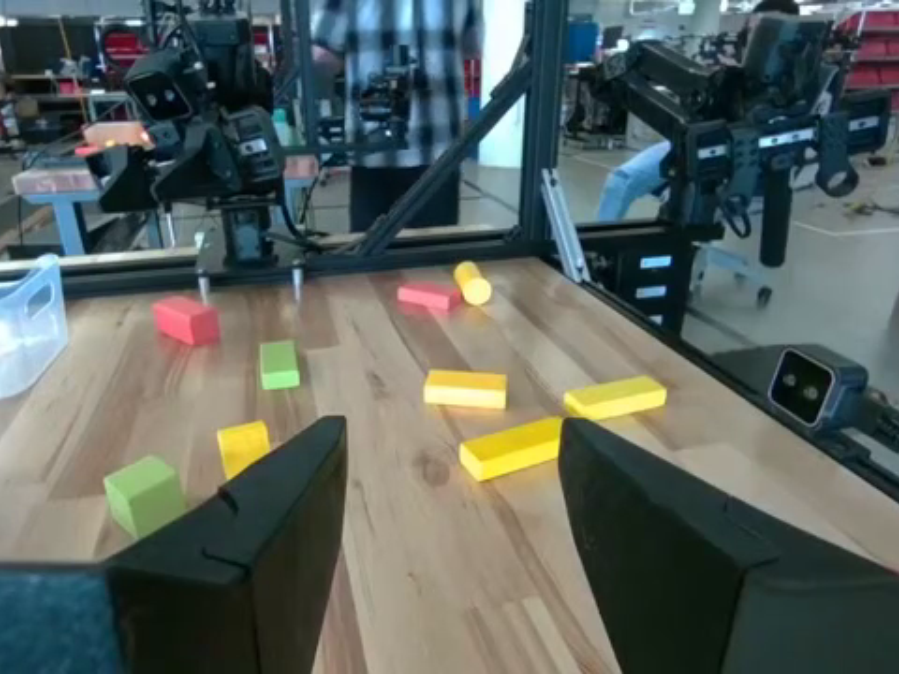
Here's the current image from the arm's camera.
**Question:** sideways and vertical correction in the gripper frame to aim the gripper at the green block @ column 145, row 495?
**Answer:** left: 15.6 cm, down: 13.7 cm

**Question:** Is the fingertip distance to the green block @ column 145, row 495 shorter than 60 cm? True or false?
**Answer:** true

